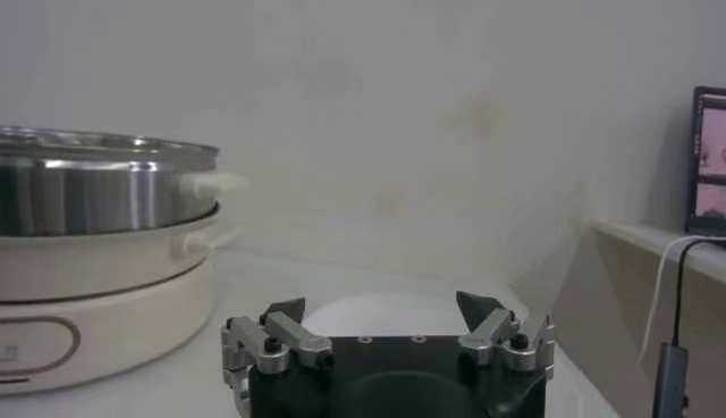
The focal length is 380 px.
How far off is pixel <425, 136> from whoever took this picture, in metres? 0.711 metres.
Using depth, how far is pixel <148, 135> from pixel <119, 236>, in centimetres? 50.1 centimetres.
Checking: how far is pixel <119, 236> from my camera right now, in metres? 0.328 metres.
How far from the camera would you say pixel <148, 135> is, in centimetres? 74.2 centimetres.
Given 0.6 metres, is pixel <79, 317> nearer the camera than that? Yes.
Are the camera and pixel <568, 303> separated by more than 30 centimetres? Yes.
